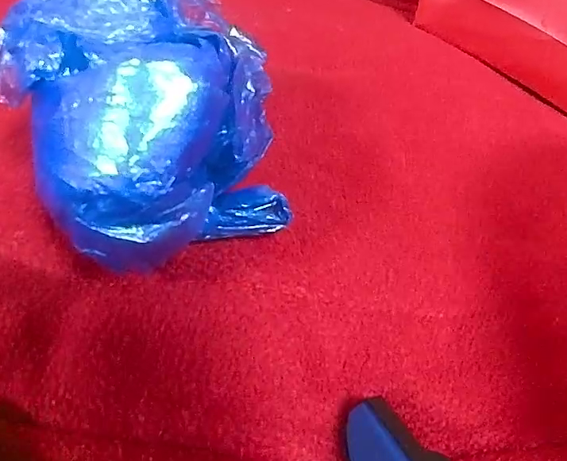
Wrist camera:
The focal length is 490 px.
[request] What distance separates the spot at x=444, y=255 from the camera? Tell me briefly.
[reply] Looks like 164 mm.
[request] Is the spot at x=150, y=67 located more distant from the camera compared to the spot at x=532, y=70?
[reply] Nope
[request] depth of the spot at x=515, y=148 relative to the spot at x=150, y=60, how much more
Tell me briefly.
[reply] Roughly 119 mm farther from the camera.
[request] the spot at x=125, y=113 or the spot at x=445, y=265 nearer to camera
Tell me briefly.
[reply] The spot at x=125, y=113, it seems.
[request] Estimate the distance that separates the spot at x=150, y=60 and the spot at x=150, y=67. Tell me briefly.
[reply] About 2 mm apart.
